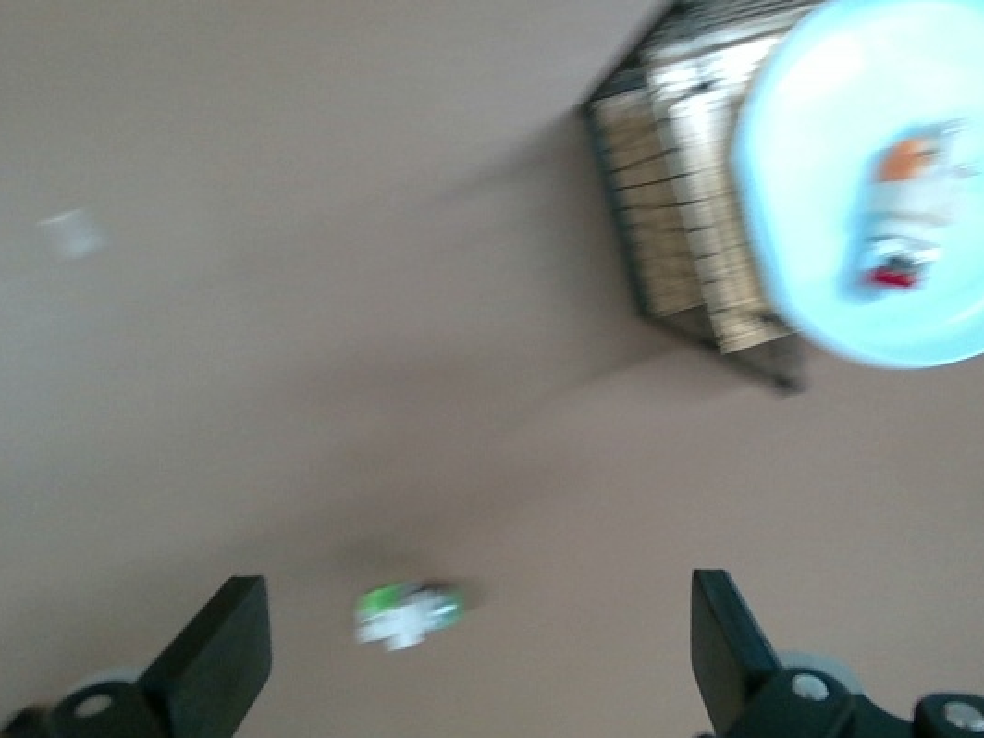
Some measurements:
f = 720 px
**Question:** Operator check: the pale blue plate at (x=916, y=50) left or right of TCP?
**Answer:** right

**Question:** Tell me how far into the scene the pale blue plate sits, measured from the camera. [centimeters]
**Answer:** approx. 34.1 cm

